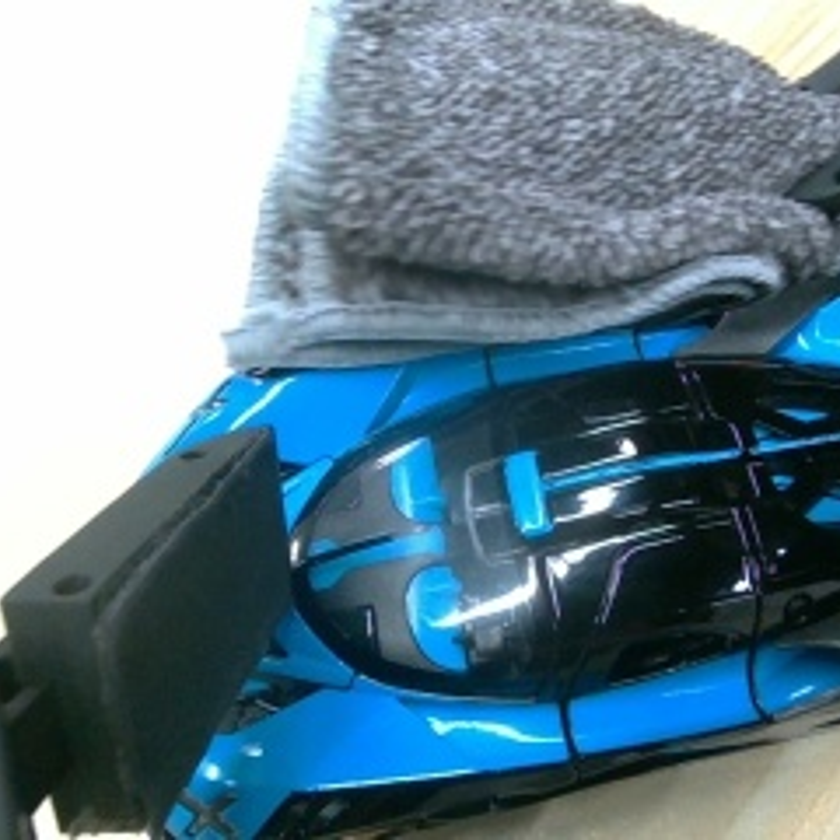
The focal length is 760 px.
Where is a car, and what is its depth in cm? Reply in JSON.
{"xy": [600, 512], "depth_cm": 9.4}
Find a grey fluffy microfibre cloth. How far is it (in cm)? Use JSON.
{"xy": [547, 152], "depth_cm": 12.2}
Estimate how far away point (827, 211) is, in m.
0.136
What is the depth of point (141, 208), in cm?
16.4
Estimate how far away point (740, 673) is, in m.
0.095
